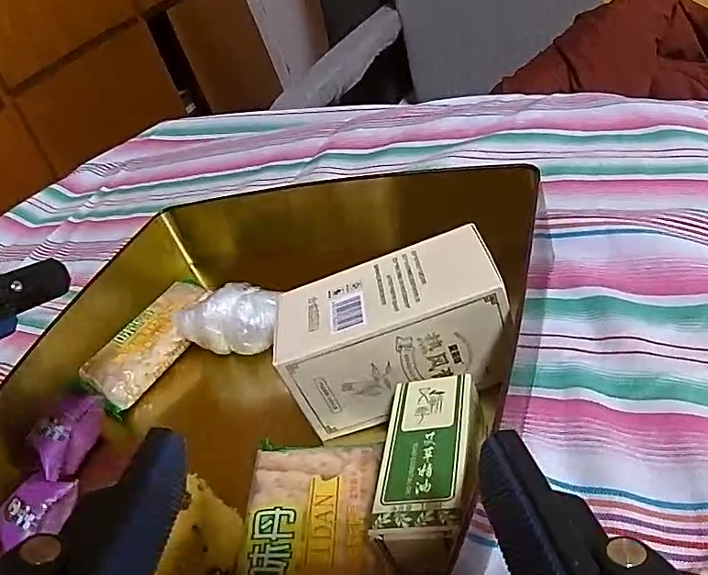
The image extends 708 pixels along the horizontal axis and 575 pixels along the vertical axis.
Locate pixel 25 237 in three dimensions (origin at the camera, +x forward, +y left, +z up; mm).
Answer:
(634, 420, 65)

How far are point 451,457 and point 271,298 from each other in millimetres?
151

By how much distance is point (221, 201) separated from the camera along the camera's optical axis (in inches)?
14.69

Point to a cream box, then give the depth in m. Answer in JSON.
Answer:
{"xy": [392, 326], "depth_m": 0.212}

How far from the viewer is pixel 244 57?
1.341 meters

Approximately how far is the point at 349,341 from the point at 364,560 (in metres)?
0.082

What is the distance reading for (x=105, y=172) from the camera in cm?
70.0

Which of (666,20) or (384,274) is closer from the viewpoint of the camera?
(384,274)

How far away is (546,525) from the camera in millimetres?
85

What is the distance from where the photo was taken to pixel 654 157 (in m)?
0.329

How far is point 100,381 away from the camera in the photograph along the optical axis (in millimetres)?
305

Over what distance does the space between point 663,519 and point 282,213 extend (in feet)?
0.920

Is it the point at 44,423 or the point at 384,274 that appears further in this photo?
the point at 44,423

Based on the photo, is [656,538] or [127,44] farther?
[127,44]

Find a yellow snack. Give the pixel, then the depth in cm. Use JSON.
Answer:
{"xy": [187, 536], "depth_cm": 16.6}

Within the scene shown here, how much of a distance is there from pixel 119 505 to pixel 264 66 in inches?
58.72

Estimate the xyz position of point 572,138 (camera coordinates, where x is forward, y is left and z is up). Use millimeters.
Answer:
(378, -159, 107)

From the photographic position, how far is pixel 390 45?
1.009 m

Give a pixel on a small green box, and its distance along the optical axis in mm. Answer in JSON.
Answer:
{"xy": [425, 455], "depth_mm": 185}

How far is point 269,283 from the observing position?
362 millimetres

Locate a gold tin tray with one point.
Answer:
[522,234]

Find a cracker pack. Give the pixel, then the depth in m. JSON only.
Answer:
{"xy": [138, 348], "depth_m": 0.318}
